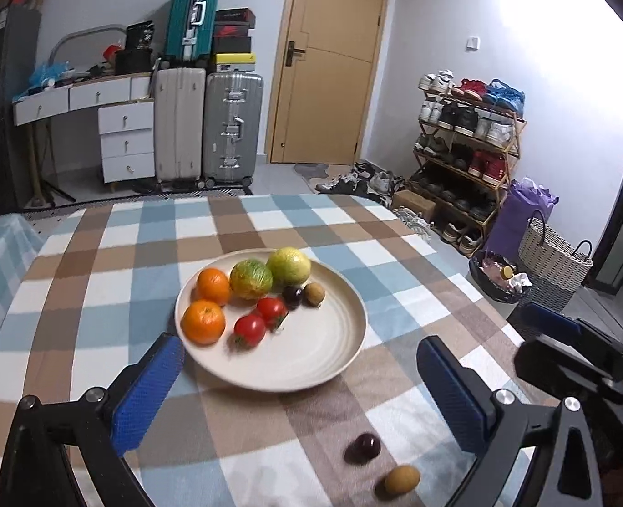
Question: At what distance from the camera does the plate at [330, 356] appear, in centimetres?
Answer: 26.7 cm

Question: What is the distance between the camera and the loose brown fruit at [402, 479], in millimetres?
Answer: 149 mm

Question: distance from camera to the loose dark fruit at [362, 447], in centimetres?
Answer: 17.6 cm

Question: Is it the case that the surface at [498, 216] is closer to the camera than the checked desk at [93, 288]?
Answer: no

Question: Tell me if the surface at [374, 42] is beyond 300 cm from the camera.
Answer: no

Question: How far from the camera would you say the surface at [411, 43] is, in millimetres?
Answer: 1772 mm

